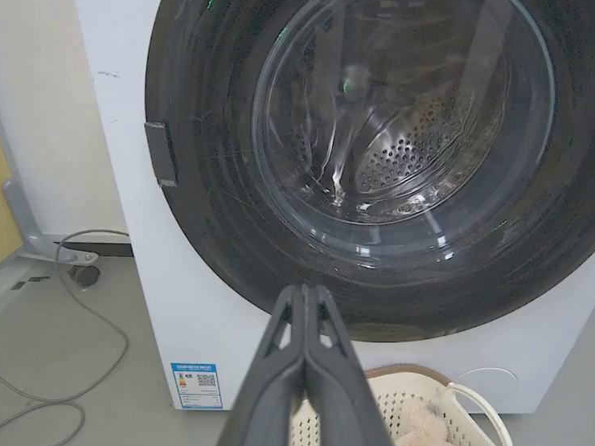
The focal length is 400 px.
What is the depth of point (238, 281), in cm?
47.7
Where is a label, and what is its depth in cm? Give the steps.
Pixel: (196, 385)
Edge pixels: (175, 386), (219, 386)
Size in pixels = 219 - 175 = 44 px
Real size ~ 7.1 cm
Depth = focal length * real size / size in pixels = 400 * 7.1 / 44 = 64.5 cm
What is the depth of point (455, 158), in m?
0.47
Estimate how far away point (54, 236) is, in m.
1.10
